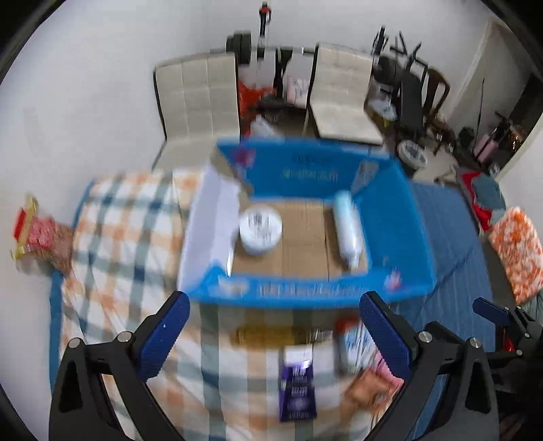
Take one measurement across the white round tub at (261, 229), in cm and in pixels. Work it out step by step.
Actual size ~ 7.0 cm
Edge pixels: (239, 229), (282, 229)
Size in pixels = 282 - 239 = 43 px
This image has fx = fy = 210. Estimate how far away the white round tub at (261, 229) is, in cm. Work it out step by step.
Distance = focal length * actual size / size in pixels = 210 * 7.0 / 43 = 34.2 cm
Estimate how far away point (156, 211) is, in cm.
38.7
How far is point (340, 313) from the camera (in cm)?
30.5
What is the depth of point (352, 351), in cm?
27.6
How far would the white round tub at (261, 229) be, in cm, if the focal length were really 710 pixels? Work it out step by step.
Distance = focal length * actual size / size in pixels = 710 * 7.0 / 43 = 115.6 cm
